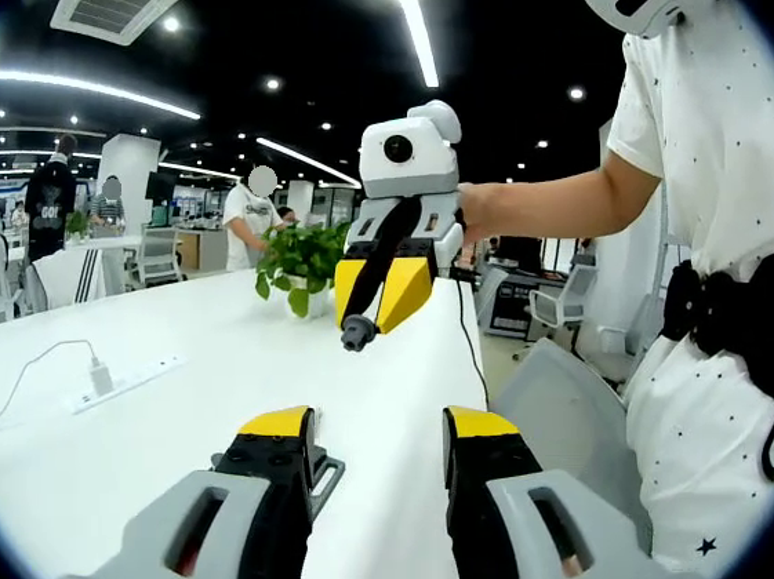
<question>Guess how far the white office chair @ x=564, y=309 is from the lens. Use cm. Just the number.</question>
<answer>199.7</answer>
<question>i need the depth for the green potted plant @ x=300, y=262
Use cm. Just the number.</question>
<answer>80.7</answer>
